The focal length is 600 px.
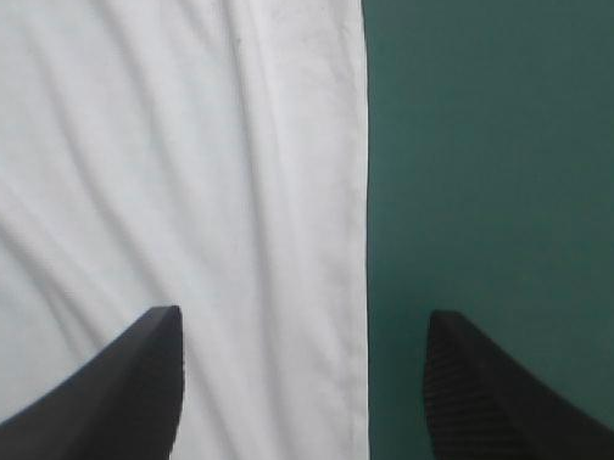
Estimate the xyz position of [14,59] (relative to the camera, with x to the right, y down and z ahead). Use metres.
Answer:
(-0.193, -0.113, 0.391)

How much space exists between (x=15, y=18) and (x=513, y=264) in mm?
350

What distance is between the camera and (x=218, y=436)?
0.35m

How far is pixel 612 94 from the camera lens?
1.098ft

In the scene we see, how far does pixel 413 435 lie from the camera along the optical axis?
1.090 ft

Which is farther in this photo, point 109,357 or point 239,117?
point 239,117

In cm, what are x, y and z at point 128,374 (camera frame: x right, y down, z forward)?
(-2.7, 2.2, 9.2)

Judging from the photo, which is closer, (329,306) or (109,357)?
(109,357)

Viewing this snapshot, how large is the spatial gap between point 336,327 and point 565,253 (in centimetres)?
13.0

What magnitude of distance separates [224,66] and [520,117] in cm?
17.8

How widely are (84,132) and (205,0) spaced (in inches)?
4.45

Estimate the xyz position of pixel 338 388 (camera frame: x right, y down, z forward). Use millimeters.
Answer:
(17, 87, 338)

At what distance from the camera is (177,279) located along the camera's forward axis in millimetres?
359

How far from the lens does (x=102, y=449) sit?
0.08m

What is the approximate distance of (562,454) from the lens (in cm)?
7.4

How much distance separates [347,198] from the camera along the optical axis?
34.3 centimetres

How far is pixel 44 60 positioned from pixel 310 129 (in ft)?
0.61

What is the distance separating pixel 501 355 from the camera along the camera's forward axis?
0.10 m

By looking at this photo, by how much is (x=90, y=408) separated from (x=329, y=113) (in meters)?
0.28

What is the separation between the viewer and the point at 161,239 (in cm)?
36.3
